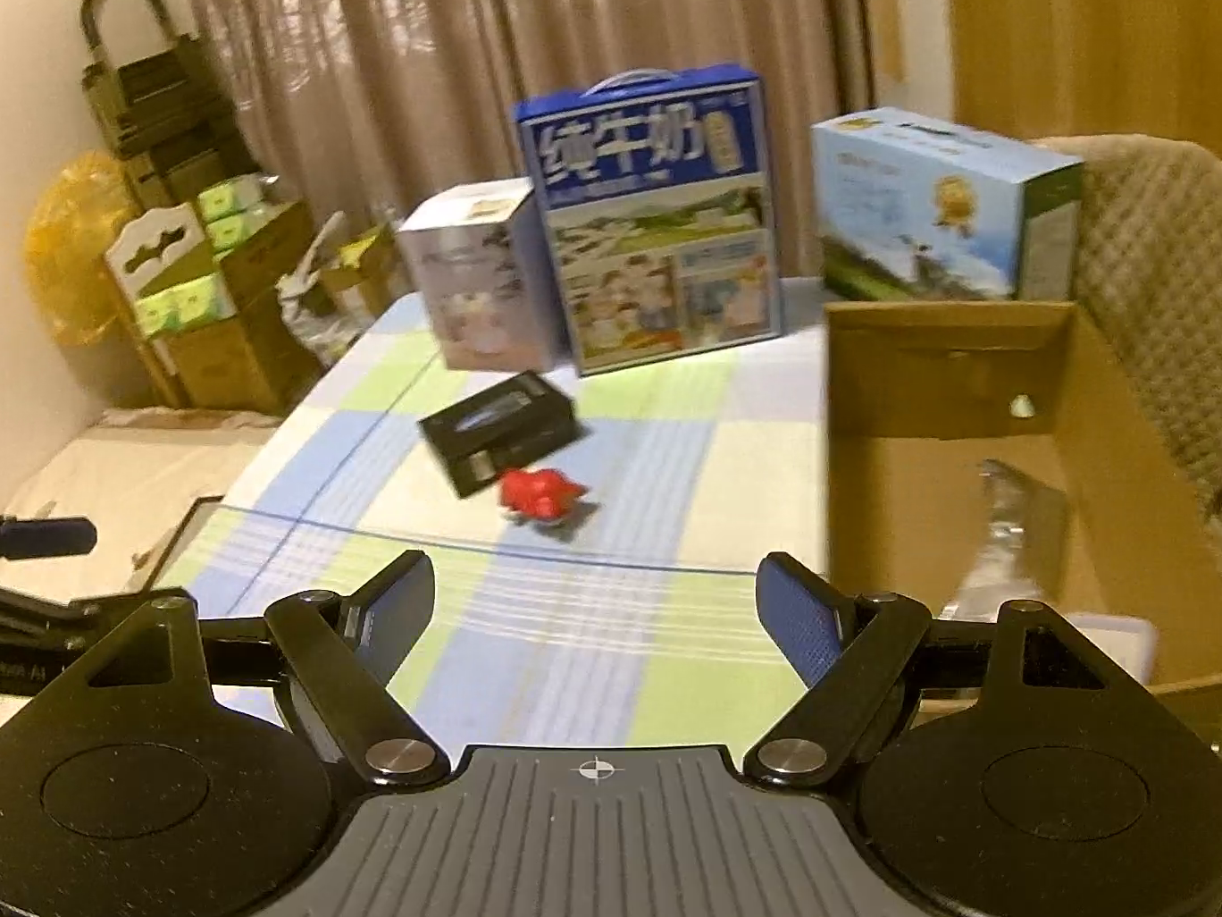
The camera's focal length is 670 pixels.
**Moving the cardboard box at x=926, y=383 which way, right or left, would make it less off-centre in the picture?**
Left.

**To push the cardboard box at x=926, y=383 aside, should the gripper travel along the left or right part of the frame?**
Right.

